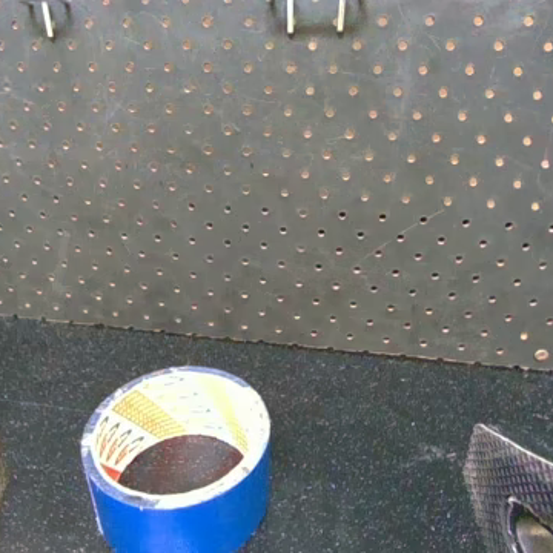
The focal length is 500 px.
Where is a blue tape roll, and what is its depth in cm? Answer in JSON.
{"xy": [185, 519], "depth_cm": 21.1}
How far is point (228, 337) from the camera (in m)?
0.402
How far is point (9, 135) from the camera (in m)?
0.361
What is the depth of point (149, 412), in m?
0.275
